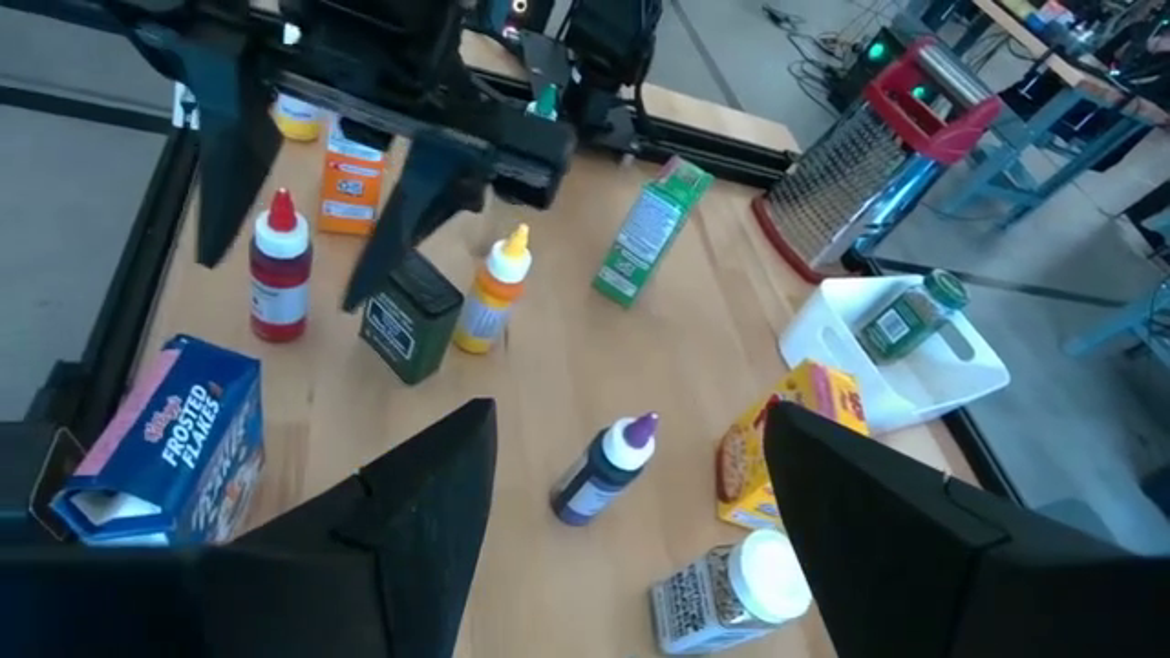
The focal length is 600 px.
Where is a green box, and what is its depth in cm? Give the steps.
Pixel: (651, 231)
Edge pixels: (606, 297), (689, 165)
Apparent size = √((689 − 606)² + (297 − 165)²) = 156 px
True size ≈ 13.4 cm
Depth = focal length × true size / apparent size = 600 × 13.4 / 156 = 51.5 cm
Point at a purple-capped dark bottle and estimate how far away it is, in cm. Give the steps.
Pixel: (606, 465)
Edge pixels: (589, 448), (625, 485)
Apparent size = √((625 − 589)² + (485 − 448)²) = 52 px
True size ≈ 3.0 cm
Depth = focal length × true size / apparent size = 600 × 3.0 / 52 = 34.6 cm
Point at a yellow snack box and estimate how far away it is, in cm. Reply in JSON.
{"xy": [744, 468], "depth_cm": 43.0}
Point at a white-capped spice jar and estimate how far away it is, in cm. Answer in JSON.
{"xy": [732, 589], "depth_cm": 31.0}
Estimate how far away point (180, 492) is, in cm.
20.6
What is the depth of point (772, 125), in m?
0.928
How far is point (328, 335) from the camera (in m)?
0.412
